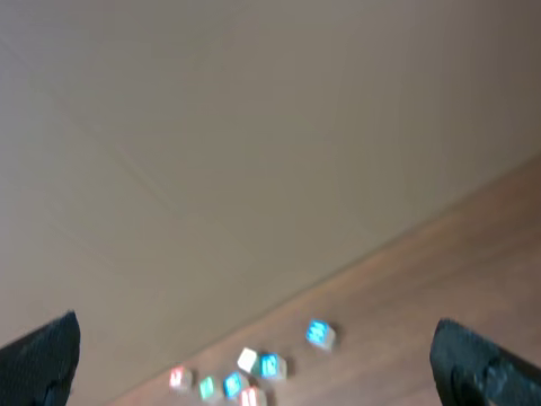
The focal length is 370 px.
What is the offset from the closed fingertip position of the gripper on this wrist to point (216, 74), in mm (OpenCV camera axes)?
(-59, -185, 332)

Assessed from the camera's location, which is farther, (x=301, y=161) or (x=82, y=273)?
(x=82, y=273)

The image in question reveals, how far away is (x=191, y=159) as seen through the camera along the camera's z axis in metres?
0.486

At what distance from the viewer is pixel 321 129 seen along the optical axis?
49.8cm

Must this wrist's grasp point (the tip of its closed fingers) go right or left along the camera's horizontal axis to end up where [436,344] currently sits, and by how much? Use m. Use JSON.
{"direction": "right", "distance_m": 0.046}

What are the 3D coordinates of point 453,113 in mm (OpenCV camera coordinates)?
(258, -126, 523)

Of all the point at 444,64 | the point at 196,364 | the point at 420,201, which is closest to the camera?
the point at 444,64

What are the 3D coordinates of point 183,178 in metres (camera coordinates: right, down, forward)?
(-0.121, -0.033, 0.501)

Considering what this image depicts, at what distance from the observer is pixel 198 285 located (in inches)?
24.94

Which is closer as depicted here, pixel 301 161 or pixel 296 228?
pixel 301 161

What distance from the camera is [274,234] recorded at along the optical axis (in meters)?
0.595

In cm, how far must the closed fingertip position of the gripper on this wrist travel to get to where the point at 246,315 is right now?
63.8

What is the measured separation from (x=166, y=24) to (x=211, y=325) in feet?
1.753

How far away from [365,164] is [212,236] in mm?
258

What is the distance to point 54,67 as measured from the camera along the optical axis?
0.386 meters

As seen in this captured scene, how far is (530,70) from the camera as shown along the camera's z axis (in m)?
0.505

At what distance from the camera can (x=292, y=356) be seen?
608 millimetres

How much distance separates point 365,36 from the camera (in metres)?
0.436

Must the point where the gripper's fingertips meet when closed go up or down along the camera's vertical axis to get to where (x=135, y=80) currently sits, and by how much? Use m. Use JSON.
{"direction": "up", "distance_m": 0.175}

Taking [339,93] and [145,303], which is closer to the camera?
[339,93]

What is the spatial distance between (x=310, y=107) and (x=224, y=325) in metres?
0.455

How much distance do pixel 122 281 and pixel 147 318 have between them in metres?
0.108

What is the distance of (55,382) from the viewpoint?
8.2 centimetres

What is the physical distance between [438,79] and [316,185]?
0.215m

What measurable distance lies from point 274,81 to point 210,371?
21.21 inches

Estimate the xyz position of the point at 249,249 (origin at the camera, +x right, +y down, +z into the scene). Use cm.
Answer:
(-3.5, 7.7, 60.5)

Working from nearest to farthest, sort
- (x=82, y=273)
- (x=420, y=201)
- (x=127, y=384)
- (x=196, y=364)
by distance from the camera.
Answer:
(x=82, y=273)
(x=420, y=201)
(x=196, y=364)
(x=127, y=384)
